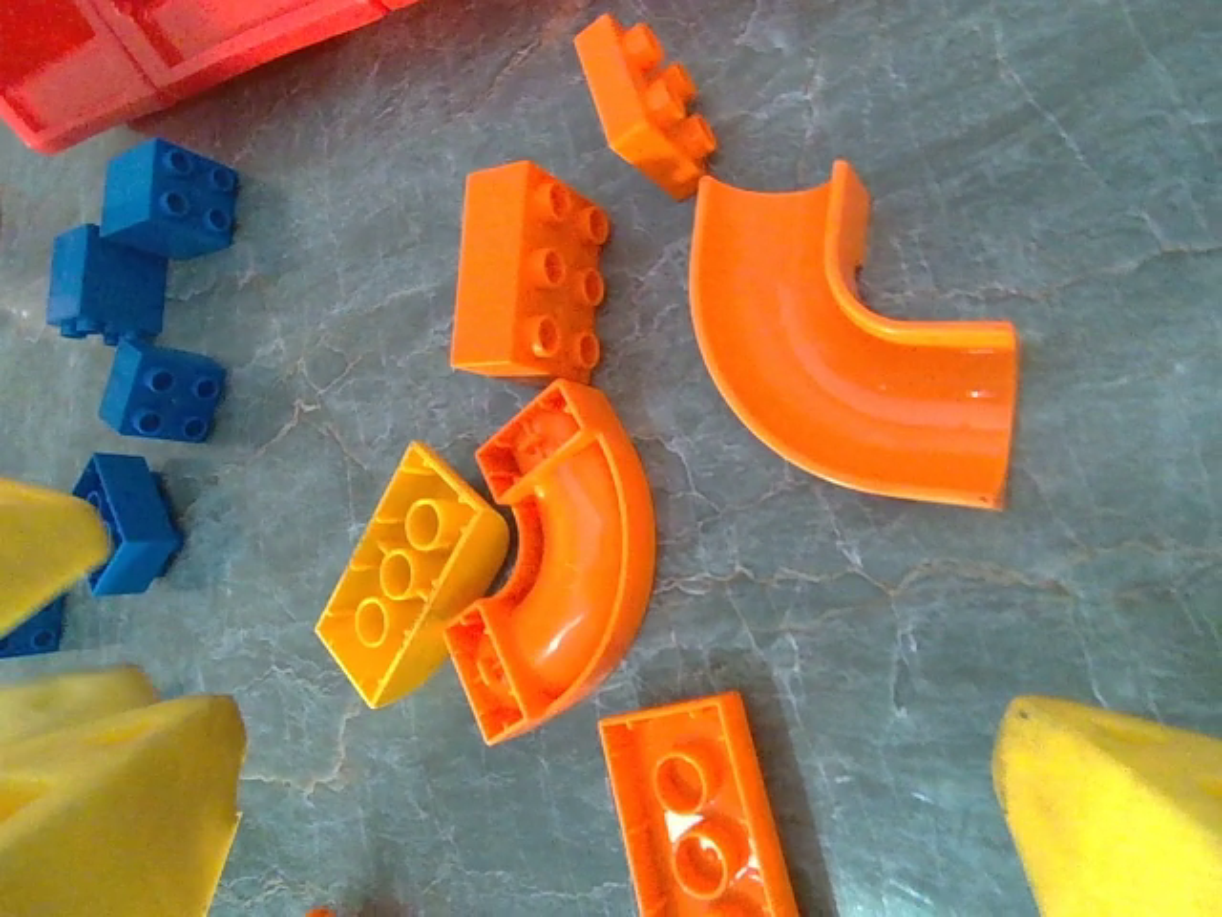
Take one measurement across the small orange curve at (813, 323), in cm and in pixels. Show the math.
Physical size ≈ 6.1 cm
Edges: (694, 310), (1016, 346)
Size in pixels = √((1016 − 694)² + (346 − 310)²) = 324 px
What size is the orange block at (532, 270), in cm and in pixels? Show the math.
Physical size ≈ 4.9 cm
Edges: (524, 376), (540, 168)
Size in pixels = √((540 − 524)² + (376 − 168)²) = 209 px
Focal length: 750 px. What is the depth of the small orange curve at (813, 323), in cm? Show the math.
Depth = focal length × physical size ÷ size in pixels = 750 × 6.1 ÷ 324 = 14.1 cm
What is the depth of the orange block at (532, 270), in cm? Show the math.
Depth = focal length × physical size ÷ size in pixels = 750 × 4.9 ÷ 209 = 17.6 cm
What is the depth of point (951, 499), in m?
0.127
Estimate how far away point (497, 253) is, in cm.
17.3
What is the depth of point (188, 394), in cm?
27.8
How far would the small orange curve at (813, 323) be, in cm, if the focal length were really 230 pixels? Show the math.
Depth = focal length × physical size ÷ size in pixels = 230 × 6.1 ÷ 324 = 4.3 cm
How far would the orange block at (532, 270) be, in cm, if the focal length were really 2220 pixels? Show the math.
Depth = focal length × physical size ÷ size in pixels = 2220 × 4.9 ÷ 209 = 52.0 cm
